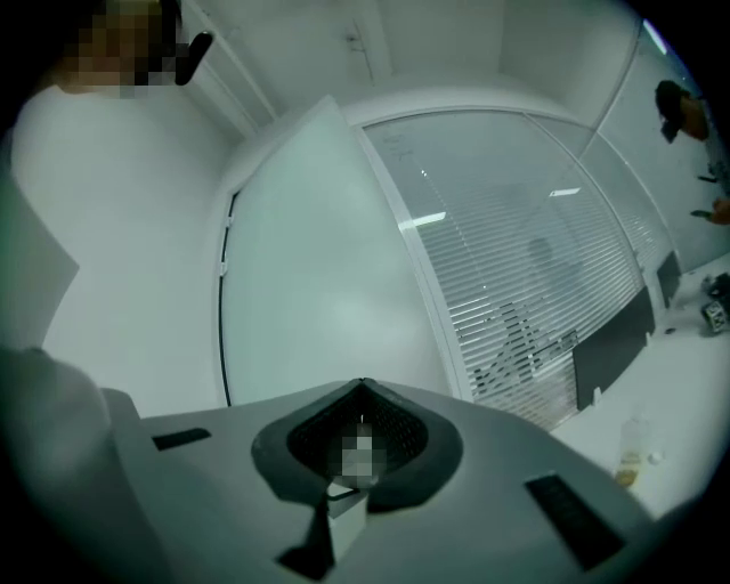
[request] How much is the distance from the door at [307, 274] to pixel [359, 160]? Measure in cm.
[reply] 63.0
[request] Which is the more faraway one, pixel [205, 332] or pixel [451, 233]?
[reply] pixel [205, 332]
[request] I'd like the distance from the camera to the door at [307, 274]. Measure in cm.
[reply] 64.2
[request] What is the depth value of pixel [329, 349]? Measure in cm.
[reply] 56.0
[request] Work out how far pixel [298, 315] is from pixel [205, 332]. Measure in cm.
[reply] 55.9
